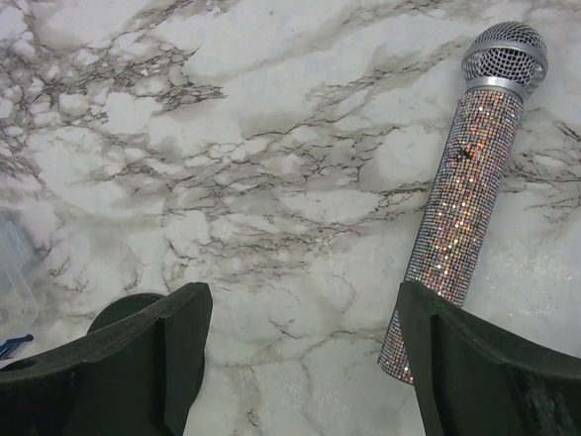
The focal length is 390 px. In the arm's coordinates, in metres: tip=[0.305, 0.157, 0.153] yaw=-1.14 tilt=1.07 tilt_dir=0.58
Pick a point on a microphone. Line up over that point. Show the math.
Microphone: at (505, 64)
Spot straight below the gripper: (361, 300)
Error right in the image ≈ 0.099 m
Error up in the image ≈ 0.134 m
Image right, in the arm's axes = (cos(yaw), sin(yaw)) = (cos(-1.14), sin(-1.14)) = (0.418, -0.909)
Image up, in the arm's axes = (-sin(yaw), cos(yaw)) = (0.909, 0.418)
Move = error right × image right + error up × image up = 0.099 × (0.418, -0.909) + 0.134 × (0.909, 0.418) = (0.163, -0.034) m
Goal = tip + move = (0.305, 0.157) + (0.163, -0.034) = (0.468, 0.123) m
Distance to move = √(0.163² + (-0.034)²) = 0.167 m
Lined up already (within 0.02 m)? 0.167 ≥ 0.02, so no
